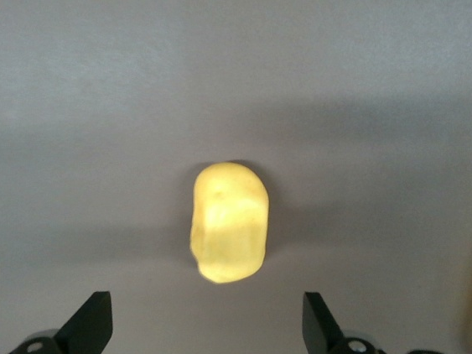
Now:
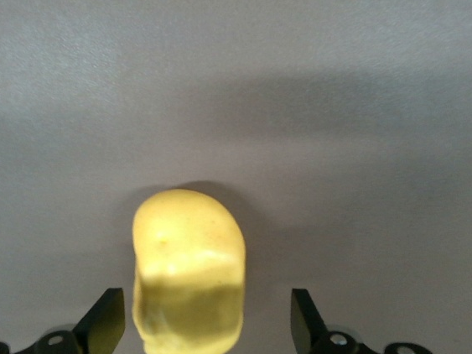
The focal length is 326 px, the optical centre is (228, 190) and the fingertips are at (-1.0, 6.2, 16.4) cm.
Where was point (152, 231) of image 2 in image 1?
[211, 186]
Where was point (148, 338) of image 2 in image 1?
[202, 259]
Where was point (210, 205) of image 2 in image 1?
[248, 171]
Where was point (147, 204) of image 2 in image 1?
[206, 170]
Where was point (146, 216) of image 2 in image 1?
[206, 177]
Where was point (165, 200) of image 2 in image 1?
[219, 167]
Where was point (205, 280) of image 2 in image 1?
[243, 218]
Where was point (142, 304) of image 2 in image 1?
[200, 235]
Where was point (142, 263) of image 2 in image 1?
[203, 207]
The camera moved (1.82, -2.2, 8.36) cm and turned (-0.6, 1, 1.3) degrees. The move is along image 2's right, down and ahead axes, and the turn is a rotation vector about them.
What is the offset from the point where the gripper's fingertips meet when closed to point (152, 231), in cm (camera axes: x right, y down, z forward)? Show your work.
Match in image 1: (211, 186)
Lens distortion: small
Corrected for the turn = (211, 186) rotated by (0.6, -1, -1.3) degrees = (205, 183)
Parallax in x = 205 - 152 = 53 px
Pixels from centre = 205 - 228 = -23 px
Depth = (focal length * move right - pixels from centre * move ahead) / parallax = (326 * 1.82 - (-23) * 8.36) / 53 = (593.32 - (-192.28)) / 53 = 785.6 / 53 = 14.8 cm
Right of the camera = (x - centre x) * depth / focal length = (152 - 228) * 14.8 / 326 = -3.5 cm
Down from the camera = (y - centre y) * depth / focal length = (231 - 190) * 14.8 / 326 = 1.9 cm
Offset = (right, down, depth) - fingertips = (-3.5, 1.9, 14.8) - (-1.0, 6.2, 16.4) = (-2.5, -4.3, -1.6) cm
Is that point where the fingertips would close? no
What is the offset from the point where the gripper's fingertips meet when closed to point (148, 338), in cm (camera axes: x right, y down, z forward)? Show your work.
Match in image 1: (202, 259)
Lens distortion: small
Corrected for the turn = (202, 259) rotated by (0.6, -1, -1.3) degrees = (198, 256)
Parallax in y = 256 - 338 = -82 px
Pixels from centre = 256 - 190 = 66 px
Depth = (focal length * move down - pixels from centre * move ahead) / parallax = (326 * (-2.2) - 66 * 8.36) / (-82) = (-717.2 - 551.76) / (-82) = -1268.96 / (-82) = 15.5 cm
Right of the camera = (x - centre x) * depth / focal length = (148 - 228) * 15.5 / 326 = -3.8 cm
Down from the camera = (y - centre y) * depth / focal length = (338 - 190) * 15.5 / 326 = 7.0 cm
Offset = (right, down, depth) - fingertips = (-3.8, 7.0, 15.5) - (-1.0, 6.2, 16.4) = (-2.8, 0.8, -0.9) cm
Is that point where the fingertips would close? maybe
